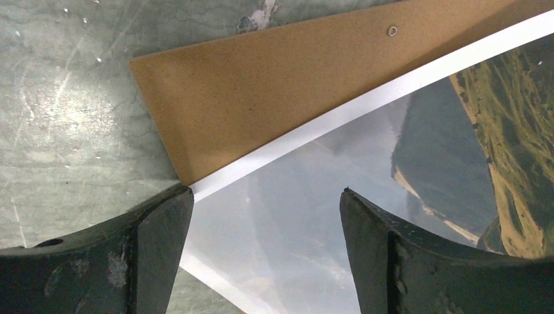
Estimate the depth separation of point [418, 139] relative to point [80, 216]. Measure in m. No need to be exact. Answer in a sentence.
With point [80, 216] set to zero depth, point [418, 139] sits at 0.03 metres.
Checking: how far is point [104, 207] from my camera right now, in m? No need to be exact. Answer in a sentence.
The range from the camera to point [104, 207] is 0.15 metres.
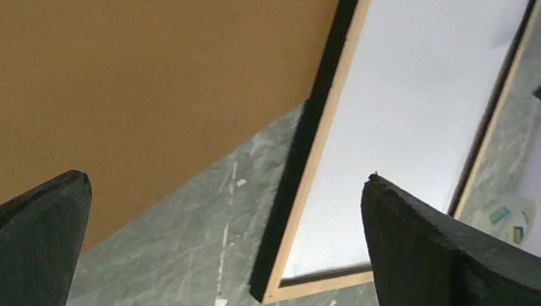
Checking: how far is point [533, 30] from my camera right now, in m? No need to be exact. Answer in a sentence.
The range from the camera to point [533, 30] is 0.67 metres.
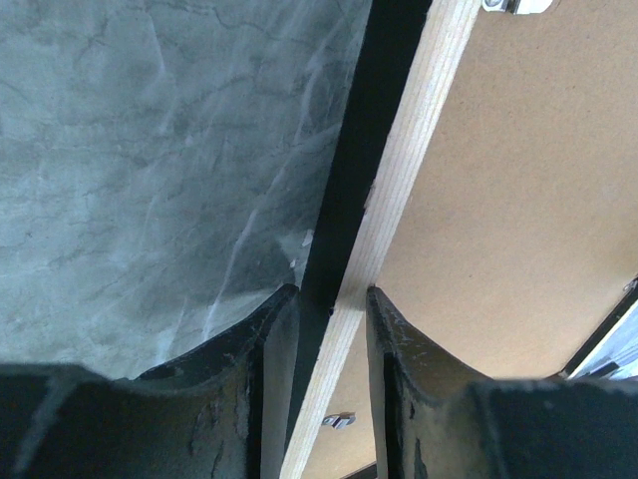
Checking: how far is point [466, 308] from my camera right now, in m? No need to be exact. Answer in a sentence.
The range from the camera to point [466, 308] is 0.22 metres.
